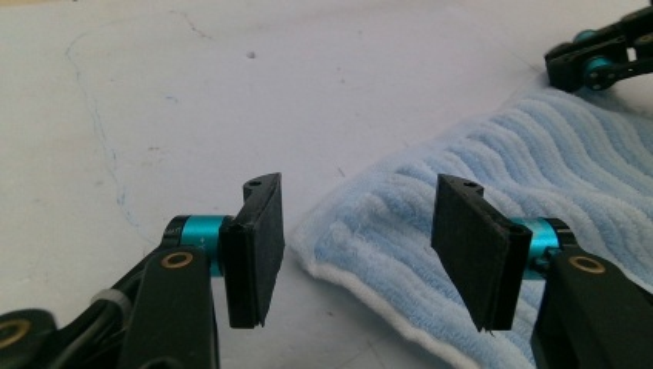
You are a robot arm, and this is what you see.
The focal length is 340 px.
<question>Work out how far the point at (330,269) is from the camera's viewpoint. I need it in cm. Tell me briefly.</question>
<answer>Looks like 12.7 centimeters.</answer>
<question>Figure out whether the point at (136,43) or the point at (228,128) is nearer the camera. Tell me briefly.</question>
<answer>It looks like the point at (228,128) is nearer.</answer>
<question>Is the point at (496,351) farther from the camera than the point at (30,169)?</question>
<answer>No.</answer>
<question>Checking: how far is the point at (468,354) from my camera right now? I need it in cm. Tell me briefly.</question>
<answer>Around 11.4 centimeters.</answer>
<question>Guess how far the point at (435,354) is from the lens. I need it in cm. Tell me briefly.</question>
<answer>Around 11.8 centimeters.</answer>
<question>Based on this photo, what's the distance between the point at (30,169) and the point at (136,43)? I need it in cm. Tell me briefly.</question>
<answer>I get 9.9 centimeters.</answer>
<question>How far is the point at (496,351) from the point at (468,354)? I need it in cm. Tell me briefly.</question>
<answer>approx 1.5 centimeters</answer>
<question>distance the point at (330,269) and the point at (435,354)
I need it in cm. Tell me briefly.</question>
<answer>My estimate is 4.7 centimeters.</answer>
